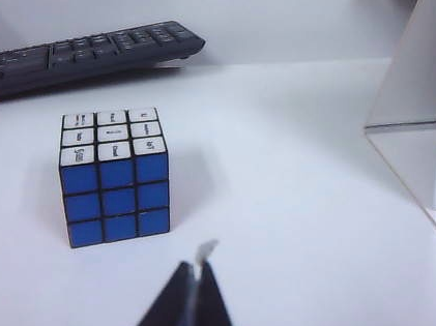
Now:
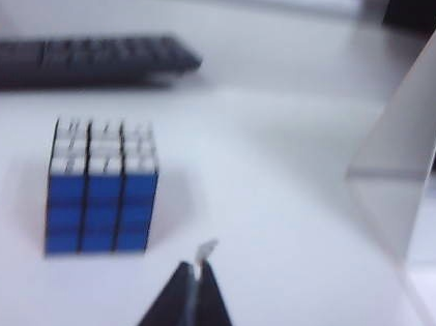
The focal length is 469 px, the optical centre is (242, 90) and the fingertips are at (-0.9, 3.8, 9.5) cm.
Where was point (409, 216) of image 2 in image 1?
[431, 163]
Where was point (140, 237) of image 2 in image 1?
[162, 218]
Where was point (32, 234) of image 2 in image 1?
[57, 227]
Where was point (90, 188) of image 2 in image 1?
[103, 179]
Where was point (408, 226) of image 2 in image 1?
[430, 171]
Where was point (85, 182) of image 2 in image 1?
[96, 172]
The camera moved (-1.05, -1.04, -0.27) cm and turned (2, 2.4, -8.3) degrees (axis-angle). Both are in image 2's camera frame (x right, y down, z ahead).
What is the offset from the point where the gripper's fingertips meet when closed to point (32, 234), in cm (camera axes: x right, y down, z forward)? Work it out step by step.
In image 1: (57, 227)
Lens distortion: small
Corrected for the turn = (57, 227) rotated by (-2, -2.4, 8.3) degrees = (12, 217)
Parallax in x = 12 − 32 = -20 px
Pixels from centre = 12 − 242 = -230 px
Depth = (focal length × move right − pixels from centre × move ahead) ÷ parallax = (469 × (-1.05) − (-230) × (-0.27)) ÷ (-20) = (-492.45 − 62.1) ÷ (-20) = -554.55 ÷ (-20) = 27.7 cm
Right of the camera = (x − centre x) × depth ÷ focal length = (32 − 242) × 27.7 ÷ 469 = -12.4 cm
Down from the camera = (y − centre y) × depth ÷ focal length = (234 − 90) × 27.7 ÷ 469 = 8.5 cm
From the fingertips = (right, down, depth) − fingertips = (-12.4, 8.5, 27.7) − (-0.9, 3.8, 9.5) = (-11.5, 4.7, 18.2) cm
Between the fingers? no
